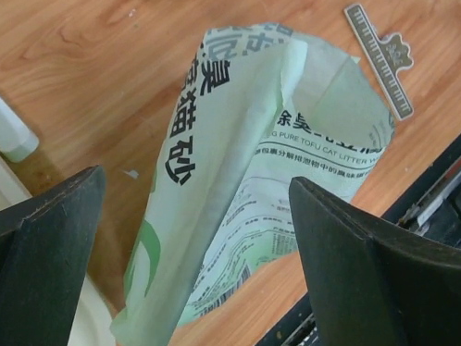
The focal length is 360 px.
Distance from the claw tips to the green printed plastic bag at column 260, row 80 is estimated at 5 cm.
